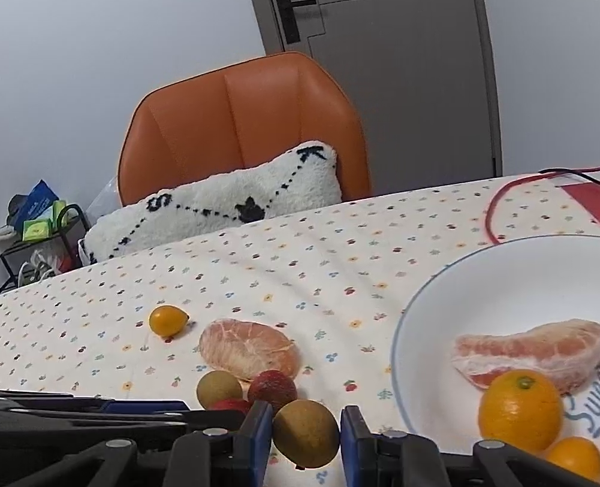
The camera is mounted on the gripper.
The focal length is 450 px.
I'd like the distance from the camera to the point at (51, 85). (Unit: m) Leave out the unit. 1.68
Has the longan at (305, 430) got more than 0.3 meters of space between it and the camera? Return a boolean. false
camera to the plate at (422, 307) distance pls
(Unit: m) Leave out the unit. 0.23
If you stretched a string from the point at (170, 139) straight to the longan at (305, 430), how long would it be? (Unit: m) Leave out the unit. 0.82
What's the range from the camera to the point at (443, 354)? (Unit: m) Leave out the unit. 0.22
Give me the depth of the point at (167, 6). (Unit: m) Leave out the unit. 1.56
